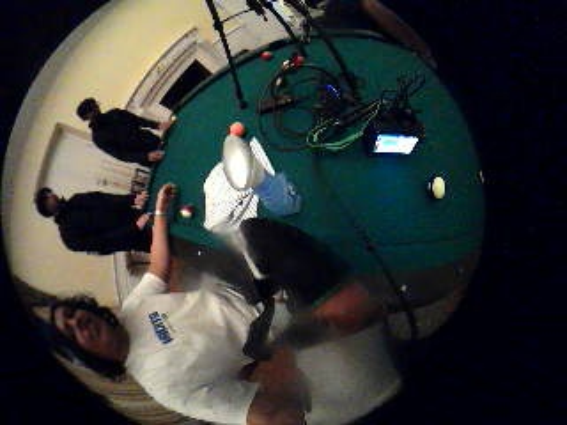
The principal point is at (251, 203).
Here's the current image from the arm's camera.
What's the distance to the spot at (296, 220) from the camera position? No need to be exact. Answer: Depth: 34 cm.
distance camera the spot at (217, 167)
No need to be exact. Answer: Approximately 49 cm.
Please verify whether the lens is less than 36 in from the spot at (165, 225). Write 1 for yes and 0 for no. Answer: 1
